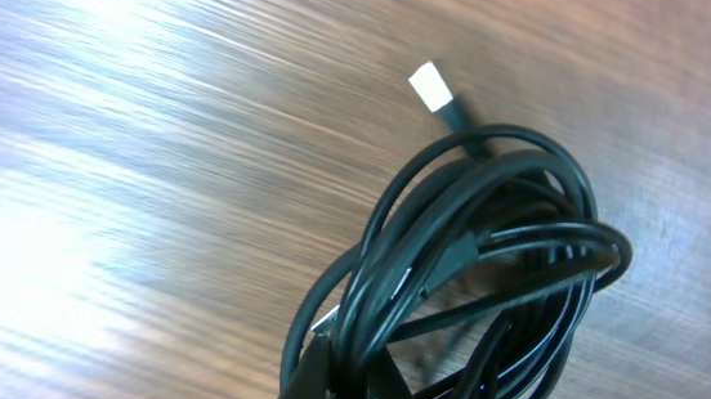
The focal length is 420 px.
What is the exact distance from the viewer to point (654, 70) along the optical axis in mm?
136

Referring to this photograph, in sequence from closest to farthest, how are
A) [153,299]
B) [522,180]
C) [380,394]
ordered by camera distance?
[380,394]
[522,180]
[153,299]

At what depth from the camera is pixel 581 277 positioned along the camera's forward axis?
12.1cm

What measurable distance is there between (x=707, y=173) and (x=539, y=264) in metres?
0.07

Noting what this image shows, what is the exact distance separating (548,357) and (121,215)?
147mm

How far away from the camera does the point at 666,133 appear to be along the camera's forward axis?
141 millimetres

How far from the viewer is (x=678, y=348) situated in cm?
15.9

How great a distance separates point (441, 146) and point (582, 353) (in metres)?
0.10

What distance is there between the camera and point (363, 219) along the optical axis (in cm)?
14.2

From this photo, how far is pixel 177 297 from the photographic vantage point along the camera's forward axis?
0.15 m

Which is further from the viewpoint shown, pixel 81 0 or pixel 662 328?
pixel 662 328

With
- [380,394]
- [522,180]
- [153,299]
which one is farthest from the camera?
[153,299]

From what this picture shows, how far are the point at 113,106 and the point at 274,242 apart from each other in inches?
2.63

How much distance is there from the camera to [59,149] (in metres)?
0.13

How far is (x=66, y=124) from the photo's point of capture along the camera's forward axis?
0.13 meters

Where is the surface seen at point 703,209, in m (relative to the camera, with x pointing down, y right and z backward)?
(0.003, 0.123, -0.147)

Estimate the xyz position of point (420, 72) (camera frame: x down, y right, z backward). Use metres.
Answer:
(-0.040, 0.020, -0.133)

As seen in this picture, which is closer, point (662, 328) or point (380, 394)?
point (380, 394)

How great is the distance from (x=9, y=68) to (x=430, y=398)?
168 millimetres

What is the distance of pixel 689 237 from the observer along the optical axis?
0.15 meters

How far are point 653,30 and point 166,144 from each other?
15.9 centimetres

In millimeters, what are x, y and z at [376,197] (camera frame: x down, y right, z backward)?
(-1, 7, -141)

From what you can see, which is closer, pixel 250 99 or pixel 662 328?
pixel 250 99
